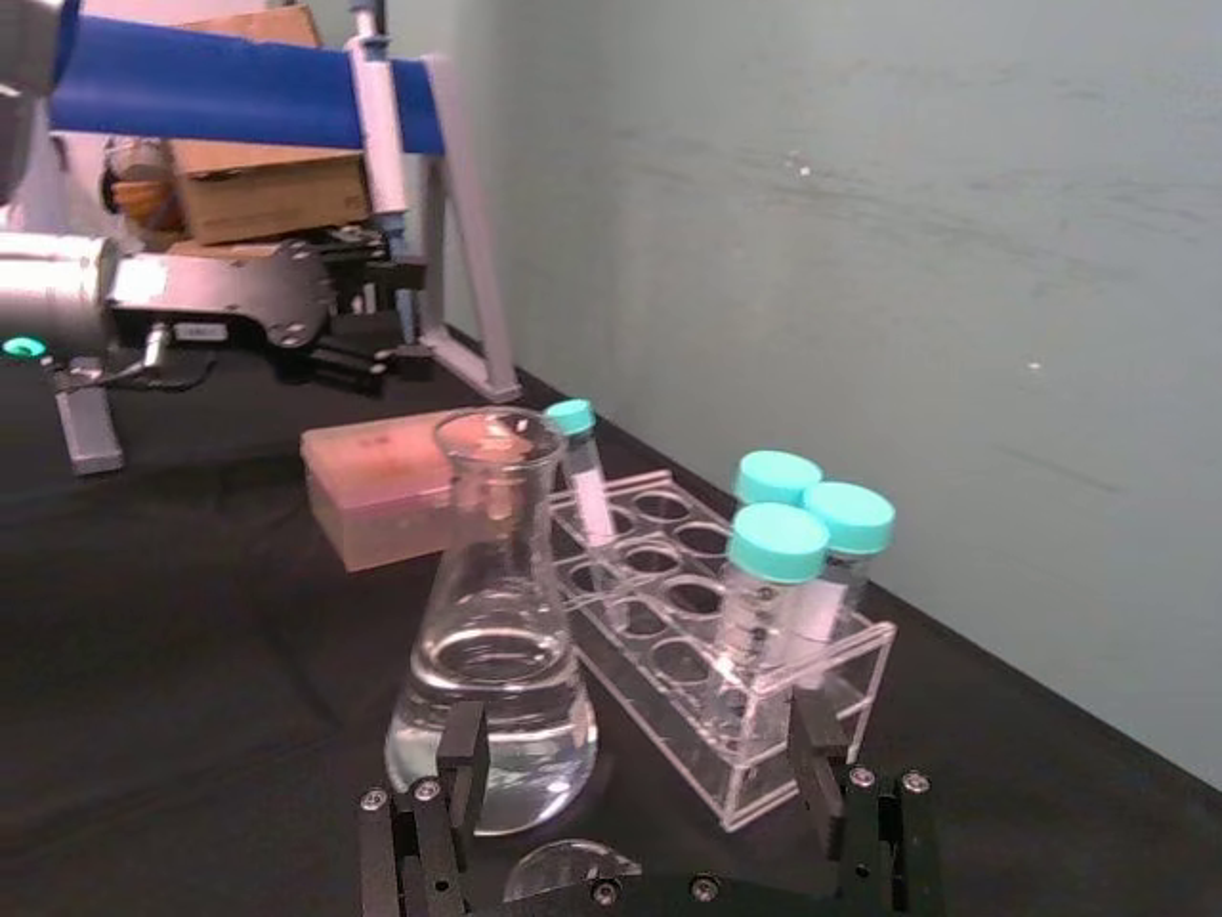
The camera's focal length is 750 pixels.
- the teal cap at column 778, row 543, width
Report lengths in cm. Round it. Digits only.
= 3
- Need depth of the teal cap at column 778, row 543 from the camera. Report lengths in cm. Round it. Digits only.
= 26
